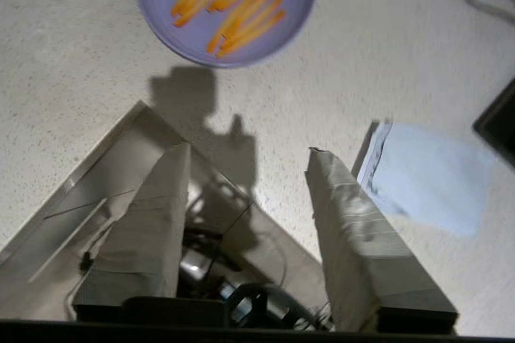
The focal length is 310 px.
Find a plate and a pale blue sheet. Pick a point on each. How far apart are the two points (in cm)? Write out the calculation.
Plate: at (200, 40), depth ≈ 34.7 cm
Pale blue sheet: at (429, 176), depth ≈ 36.9 cm
Gap in the image plane ≈ 31.6 cm
Depth gap = 36.9 - 34.7 = 2.2 cm
Straight-line distance = sqrt(gap in the image plane^2 + depth gap^2) = sqrt(31.6^2 + 2.2^2) = 31.7 cm
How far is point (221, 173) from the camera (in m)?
0.358
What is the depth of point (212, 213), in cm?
36.3
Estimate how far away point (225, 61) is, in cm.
34.2
